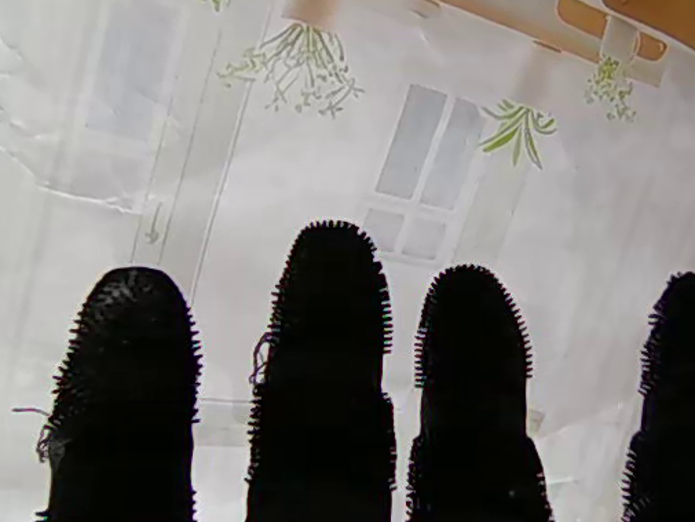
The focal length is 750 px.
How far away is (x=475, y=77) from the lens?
2.008ft

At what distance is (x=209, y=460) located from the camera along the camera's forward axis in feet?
2.156

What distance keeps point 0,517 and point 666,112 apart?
67.5cm

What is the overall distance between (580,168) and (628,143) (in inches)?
2.46

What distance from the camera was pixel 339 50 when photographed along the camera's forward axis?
0.565m

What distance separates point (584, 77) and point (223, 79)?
0.322m

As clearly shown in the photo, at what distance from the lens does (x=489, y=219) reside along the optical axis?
670 mm

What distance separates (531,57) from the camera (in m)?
0.626

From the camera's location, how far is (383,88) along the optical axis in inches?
23.09

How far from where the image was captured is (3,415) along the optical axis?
58.8cm

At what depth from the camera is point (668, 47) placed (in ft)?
2.241

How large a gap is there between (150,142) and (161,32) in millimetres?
76

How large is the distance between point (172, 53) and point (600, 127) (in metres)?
0.388

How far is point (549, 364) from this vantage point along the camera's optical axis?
770 mm

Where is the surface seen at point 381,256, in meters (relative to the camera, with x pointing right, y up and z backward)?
(0.032, 0.004, -0.640)

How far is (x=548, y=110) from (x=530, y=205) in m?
0.089

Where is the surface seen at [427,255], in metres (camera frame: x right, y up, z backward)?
(0.072, 0.005, -0.658)

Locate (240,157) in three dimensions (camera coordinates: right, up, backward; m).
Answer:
(-0.076, 0.076, -0.570)
